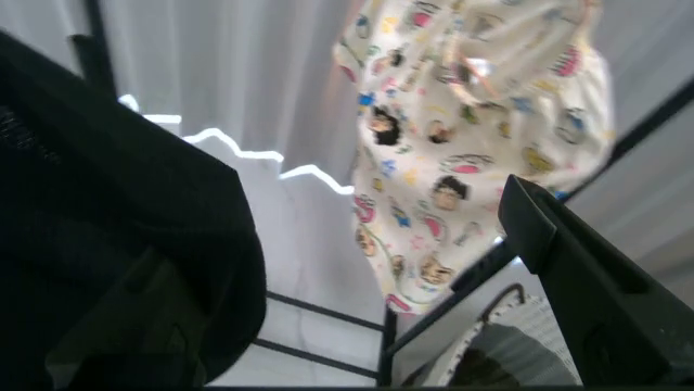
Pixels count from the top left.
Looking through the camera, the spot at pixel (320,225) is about 128.2 cm away.
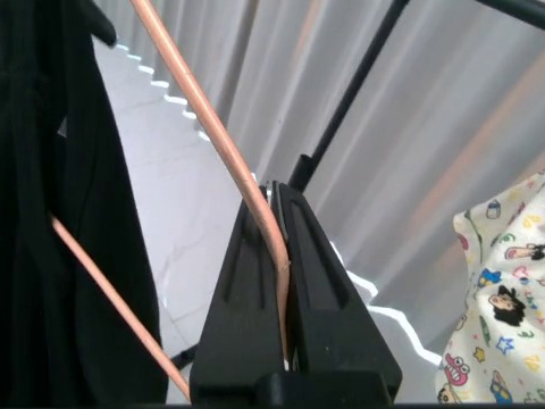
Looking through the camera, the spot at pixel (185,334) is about 118.0 cm away.
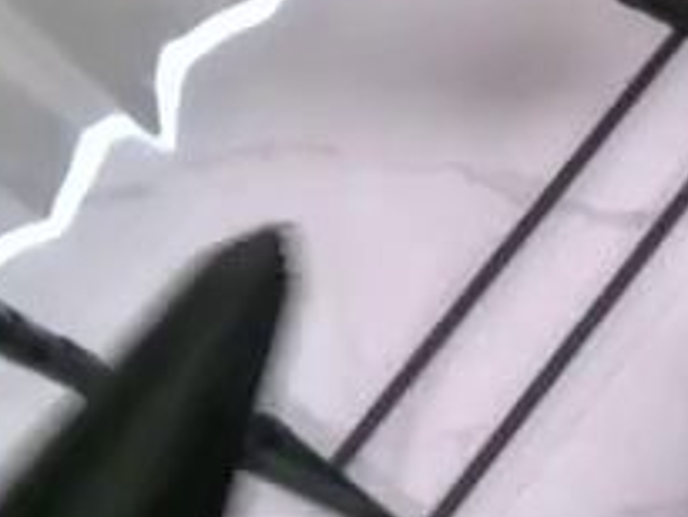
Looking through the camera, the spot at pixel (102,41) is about 141.2 cm away.
